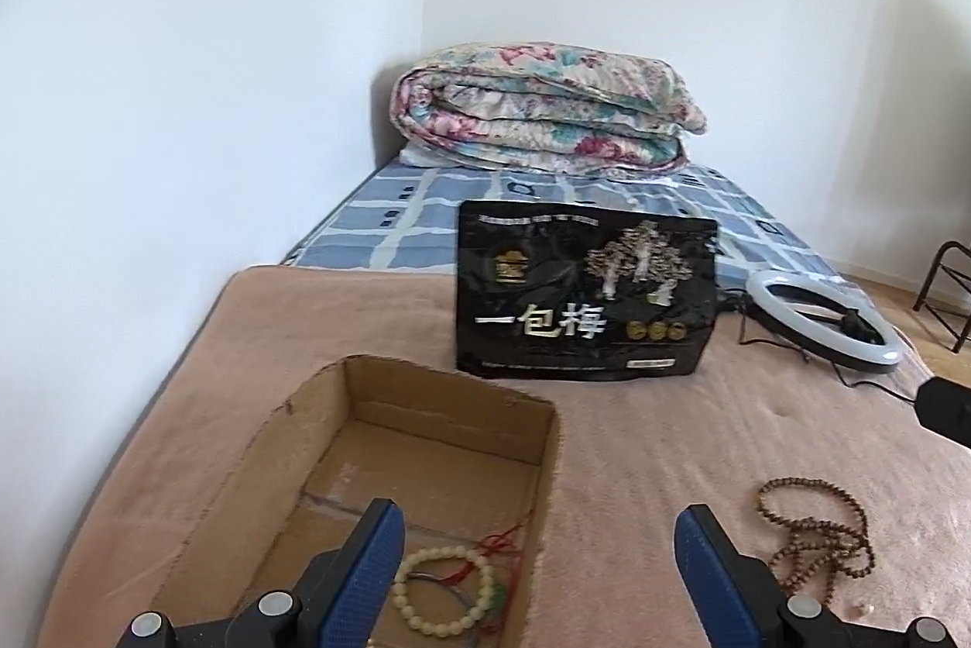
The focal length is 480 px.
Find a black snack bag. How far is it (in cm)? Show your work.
Location: (560, 290)
Endpoints: (583, 380), (588, 207)
Size in the image = √((588 − 583)² + (380 − 207)²) = 173 px
True size ≈ 15.3 cm
Distance = focal length × true size ÷ size in the image = 480 × 15.3 ÷ 173 = 42.5 cm
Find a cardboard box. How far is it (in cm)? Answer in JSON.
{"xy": [465, 454], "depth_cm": 34.2}
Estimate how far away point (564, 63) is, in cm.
88.8
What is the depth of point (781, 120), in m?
1.36
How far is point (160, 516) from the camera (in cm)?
25.6
